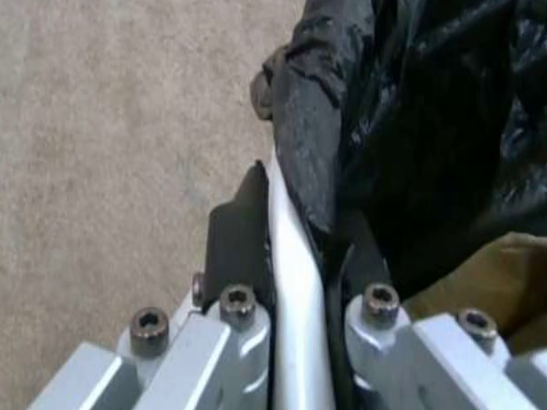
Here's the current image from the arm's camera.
The spot at (441, 271) is how far from the camera? 22.9 cm
Along the camera's optical axis, how much farther is the spot at (67, 155) than the black bag @ (457, 82)? 32.6 cm
Say which is more distant from the camera: the spot at (62, 197) or the spot at (449, 137). The spot at (62, 197)
farther from camera: the spot at (45, 39) or the spot at (533, 125)? The spot at (45, 39)
Guess how far the spot at (470, 354) is from the lens. 7.8 cm
Checking: how far is the black bag @ (457, 82) from the spot at (45, 39)? 56.4 cm
how far is the spot at (533, 125) from the spot at (470, 354) in real life 15.6 cm
